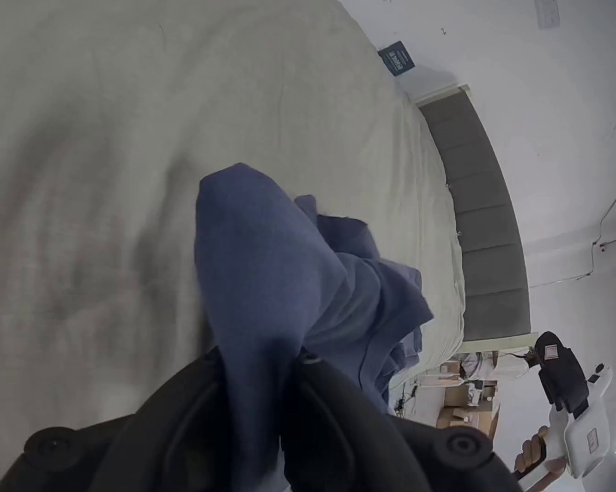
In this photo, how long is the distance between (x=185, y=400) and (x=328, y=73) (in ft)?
1.212

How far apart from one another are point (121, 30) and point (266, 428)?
8.42 inches

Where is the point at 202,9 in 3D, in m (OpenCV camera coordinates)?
(-0.073, -0.190, 0.140)

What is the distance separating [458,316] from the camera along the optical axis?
2.698 ft

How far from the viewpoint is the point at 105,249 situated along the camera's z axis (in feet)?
0.280

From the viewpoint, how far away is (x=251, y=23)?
0.188 metres

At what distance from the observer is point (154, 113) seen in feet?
0.352

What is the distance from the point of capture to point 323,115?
26.0cm

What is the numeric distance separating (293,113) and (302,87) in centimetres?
4.9

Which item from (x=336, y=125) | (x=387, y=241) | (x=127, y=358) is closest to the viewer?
(x=127, y=358)

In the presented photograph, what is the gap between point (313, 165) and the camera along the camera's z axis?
22.6 centimetres

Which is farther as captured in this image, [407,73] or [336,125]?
[407,73]

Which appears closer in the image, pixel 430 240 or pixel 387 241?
pixel 387 241

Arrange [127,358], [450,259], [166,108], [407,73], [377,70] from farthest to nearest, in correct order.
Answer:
[407,73]
[450,259]
[377,70]
[166,108]
[127,358]

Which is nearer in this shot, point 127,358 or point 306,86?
point 127,358

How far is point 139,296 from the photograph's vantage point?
95 mm

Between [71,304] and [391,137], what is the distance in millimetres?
546

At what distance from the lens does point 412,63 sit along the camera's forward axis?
102.8 cm

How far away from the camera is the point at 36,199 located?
61 mm

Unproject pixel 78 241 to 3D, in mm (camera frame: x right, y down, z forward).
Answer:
(-89, -1, 76)

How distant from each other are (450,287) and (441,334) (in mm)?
198

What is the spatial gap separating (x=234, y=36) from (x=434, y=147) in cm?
110.2

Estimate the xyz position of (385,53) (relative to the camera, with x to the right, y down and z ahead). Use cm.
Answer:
(40.5, -87.5, 98.5)
